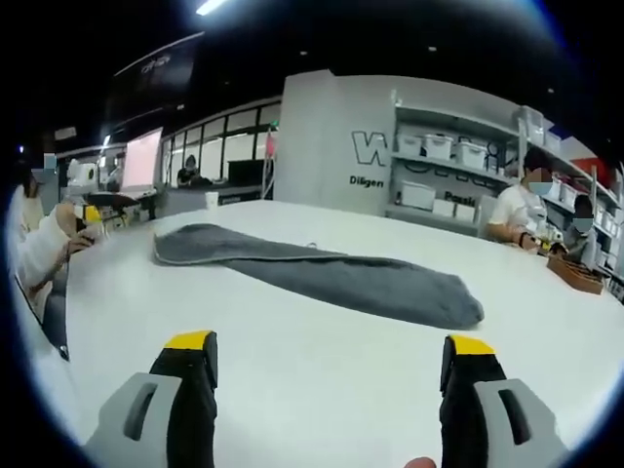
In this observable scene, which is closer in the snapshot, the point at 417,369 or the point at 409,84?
the point at 417,369

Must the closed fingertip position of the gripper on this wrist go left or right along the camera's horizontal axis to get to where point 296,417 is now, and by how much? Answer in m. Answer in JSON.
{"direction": "left", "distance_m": 0.032}

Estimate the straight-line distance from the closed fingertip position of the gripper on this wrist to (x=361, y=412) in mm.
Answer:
91

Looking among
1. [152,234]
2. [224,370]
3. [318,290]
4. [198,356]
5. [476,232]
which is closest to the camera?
[198,356]

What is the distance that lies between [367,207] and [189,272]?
102.51 inches

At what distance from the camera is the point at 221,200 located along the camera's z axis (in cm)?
238.4

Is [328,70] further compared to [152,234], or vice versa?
[328,70]

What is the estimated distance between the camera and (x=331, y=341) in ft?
0.714

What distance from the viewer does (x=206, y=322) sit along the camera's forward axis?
217 millimetres

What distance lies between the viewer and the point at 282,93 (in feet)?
9.980

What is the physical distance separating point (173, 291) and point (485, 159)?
308.9 centimetres

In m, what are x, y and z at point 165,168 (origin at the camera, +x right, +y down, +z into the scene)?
(-5.142, -2.435, 4.940)

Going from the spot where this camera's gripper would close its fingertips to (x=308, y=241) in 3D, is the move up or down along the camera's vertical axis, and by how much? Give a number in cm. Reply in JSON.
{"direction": "up", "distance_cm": 5.9}

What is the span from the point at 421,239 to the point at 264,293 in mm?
612

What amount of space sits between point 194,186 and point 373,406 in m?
3.001

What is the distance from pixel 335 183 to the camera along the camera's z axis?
279.7 cm

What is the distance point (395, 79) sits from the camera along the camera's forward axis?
2066mm

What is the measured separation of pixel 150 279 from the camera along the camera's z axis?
275 mm

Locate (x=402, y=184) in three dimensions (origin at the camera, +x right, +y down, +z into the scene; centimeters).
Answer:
(87.8, -64.3, 210.8)

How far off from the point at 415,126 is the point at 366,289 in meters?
2.651

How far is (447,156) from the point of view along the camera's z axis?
5.326 ft

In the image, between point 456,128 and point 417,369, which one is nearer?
point 417,369

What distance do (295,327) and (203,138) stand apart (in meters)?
5.767

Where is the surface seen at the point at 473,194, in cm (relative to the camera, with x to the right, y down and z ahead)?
(193.5, -62.2, 208.9)

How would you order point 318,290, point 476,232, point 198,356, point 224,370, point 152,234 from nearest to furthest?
point 198,356
point 224,370
point 318,290
point 152,234
point 476,232

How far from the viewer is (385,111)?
2.273 meters

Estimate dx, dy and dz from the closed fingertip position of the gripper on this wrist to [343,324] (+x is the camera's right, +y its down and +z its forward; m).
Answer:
(0.015, 0.049, 0.122)
